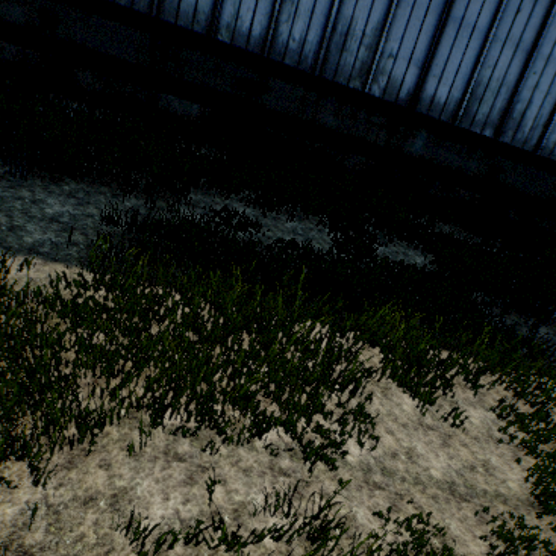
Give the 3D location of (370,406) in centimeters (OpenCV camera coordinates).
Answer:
(111, 158, 569)

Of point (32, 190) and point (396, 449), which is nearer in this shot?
point (396, 449)

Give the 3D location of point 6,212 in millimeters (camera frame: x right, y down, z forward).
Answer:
(-3807, -853, 6896)

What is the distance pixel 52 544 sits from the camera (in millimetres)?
3123

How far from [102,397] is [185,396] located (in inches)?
30.4

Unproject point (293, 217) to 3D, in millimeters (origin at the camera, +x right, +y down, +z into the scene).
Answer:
(293, -1122, 10041)

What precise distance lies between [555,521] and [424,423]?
166 centimetres

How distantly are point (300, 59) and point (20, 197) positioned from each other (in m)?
9.03

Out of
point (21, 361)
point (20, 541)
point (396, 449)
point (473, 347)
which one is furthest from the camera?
point (473, 347)

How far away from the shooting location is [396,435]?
5373 mm

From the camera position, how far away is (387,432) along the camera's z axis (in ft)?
17.6

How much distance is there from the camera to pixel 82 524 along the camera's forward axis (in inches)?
131

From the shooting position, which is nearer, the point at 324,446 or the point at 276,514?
the point at 276,514

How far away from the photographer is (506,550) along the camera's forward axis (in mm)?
4392

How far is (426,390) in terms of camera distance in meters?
6.41

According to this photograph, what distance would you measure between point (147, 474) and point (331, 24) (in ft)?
42.3

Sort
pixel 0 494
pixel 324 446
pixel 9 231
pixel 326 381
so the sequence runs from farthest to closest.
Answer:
pixel 9 231 > pixel 326 381 > pixel 324 446 > pixel 0 494

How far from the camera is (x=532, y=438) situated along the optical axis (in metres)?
5.91

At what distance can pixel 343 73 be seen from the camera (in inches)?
557

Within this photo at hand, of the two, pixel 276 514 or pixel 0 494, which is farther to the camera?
pixel 276 514

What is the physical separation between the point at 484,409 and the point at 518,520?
75.8 inches

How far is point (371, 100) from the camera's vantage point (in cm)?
1447

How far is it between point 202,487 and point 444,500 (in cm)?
253
